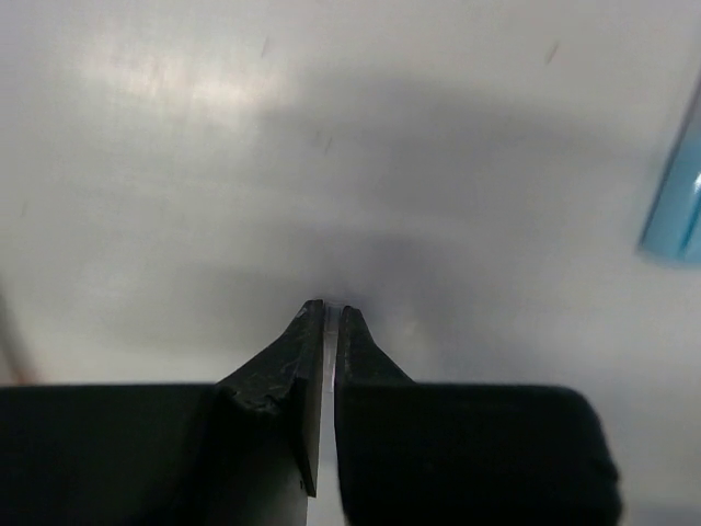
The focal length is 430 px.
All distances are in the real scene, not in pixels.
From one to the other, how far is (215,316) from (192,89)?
7.3cm

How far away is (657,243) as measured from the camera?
0.487 ft

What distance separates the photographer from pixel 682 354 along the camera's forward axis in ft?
0.568

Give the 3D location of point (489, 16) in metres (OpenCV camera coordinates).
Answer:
(0.042, -0.076, 0.129)

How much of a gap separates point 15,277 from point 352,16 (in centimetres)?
13.4

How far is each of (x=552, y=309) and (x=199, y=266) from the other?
5.06 inches

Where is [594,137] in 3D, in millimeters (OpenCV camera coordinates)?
(82, -43, 143)

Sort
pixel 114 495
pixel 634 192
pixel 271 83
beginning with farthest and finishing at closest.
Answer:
pixel 634 192, pixel 271 83, pixel 114 495

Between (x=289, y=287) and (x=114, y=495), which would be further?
(x=289, y=287)

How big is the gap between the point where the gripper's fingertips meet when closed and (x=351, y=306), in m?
0.008

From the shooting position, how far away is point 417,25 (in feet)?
0.419

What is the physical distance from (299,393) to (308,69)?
0.097 metres

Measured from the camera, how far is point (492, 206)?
0.147 m

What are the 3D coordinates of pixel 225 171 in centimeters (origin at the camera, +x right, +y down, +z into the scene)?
(-3.9, -3.0, 13.5)

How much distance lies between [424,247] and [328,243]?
3.3 centimetres

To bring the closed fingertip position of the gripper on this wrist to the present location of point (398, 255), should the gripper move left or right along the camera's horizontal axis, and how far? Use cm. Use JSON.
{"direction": "right", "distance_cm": 2.2}

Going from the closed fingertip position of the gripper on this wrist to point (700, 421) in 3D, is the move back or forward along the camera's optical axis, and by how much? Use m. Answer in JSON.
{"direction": "forward", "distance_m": 0.035}

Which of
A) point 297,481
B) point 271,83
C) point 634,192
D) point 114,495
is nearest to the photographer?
point 114,495

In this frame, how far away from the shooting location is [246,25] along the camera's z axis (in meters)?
0.123

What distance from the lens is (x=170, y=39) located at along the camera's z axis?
122 millimetres

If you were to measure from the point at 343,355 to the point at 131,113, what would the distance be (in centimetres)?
9.6

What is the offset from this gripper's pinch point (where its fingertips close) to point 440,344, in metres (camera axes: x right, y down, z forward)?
(0.040, 0.012, 0.012)

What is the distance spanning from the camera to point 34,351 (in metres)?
0.146

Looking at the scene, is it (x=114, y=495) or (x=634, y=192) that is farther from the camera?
(x=634, y=192)

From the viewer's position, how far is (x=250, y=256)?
0.144 metres

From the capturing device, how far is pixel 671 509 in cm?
19.9

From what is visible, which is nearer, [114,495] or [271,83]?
[114,495]
